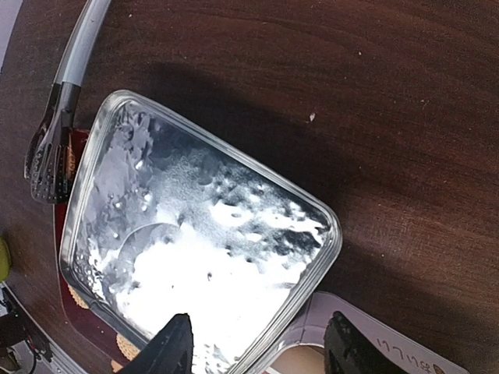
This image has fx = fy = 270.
1. Tell me whether the lid at pixel (181, 226) is left or right of the end effector.
1: left 2: right
1
2. If we only count the gripper's forward direction, how far is the lid at pixel (181, 226) from the fingertips?
1: 11.9 cm 2: 3.5 cm 3: 7.9 cm 4: 5.2 cm
3
